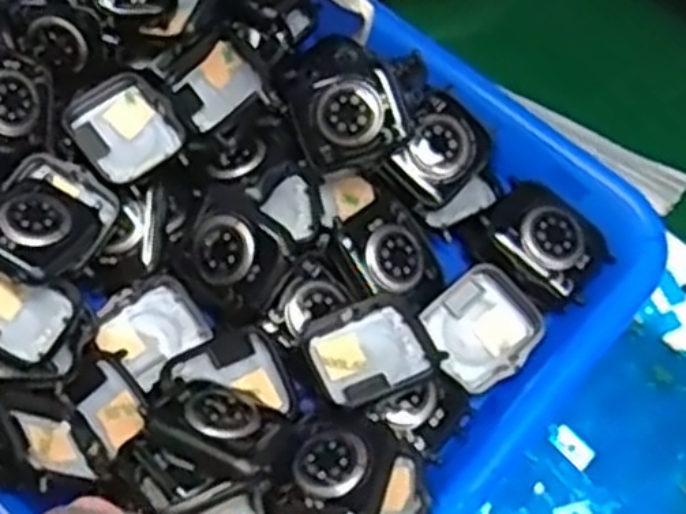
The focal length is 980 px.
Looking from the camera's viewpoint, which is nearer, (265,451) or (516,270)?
(265,451)

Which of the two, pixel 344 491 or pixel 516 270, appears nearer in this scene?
pixel 344 491

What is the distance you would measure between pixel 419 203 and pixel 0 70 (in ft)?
0.549

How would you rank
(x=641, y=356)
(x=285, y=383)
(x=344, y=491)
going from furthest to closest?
(x=641, y=356), (x=285, y=383), (x=344, y=491)

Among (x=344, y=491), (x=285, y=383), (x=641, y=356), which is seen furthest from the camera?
(x=641, y=356)

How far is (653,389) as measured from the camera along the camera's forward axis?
385 mm

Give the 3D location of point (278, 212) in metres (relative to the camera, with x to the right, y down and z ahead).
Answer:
(-0.025, -0.017, 0.380)

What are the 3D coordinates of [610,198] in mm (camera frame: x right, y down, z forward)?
(101, -23, 388)

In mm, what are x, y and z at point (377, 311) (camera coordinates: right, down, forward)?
(12, 20, 361)

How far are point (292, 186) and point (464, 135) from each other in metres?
0.069

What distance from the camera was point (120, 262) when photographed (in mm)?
363

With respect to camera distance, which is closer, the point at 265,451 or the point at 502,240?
the point at 265,451

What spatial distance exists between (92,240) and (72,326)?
0.104 feet

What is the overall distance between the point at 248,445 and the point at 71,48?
0.555 feet

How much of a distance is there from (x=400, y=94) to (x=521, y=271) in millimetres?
81

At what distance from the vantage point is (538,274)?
37.5 cm

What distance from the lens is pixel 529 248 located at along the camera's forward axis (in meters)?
0.376

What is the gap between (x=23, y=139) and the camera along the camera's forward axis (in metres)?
0.362

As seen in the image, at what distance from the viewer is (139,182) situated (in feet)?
1.181

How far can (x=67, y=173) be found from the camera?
0.359 m

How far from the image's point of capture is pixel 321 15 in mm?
404

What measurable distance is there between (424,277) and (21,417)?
155mm

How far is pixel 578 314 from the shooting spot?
1.235 ft
